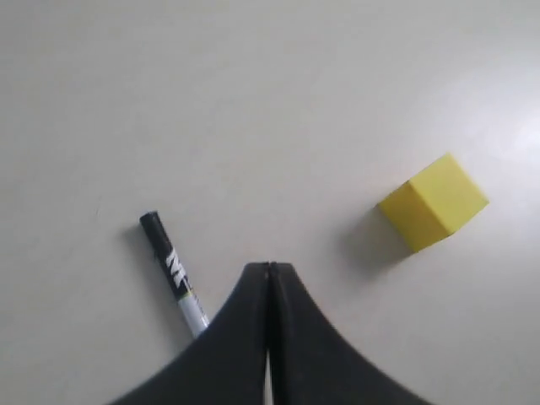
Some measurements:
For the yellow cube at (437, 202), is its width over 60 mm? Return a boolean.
true
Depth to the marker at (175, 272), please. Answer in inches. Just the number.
13.8
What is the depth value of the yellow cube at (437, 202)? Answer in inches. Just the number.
14.7
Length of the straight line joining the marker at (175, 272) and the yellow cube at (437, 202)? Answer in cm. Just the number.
23.8
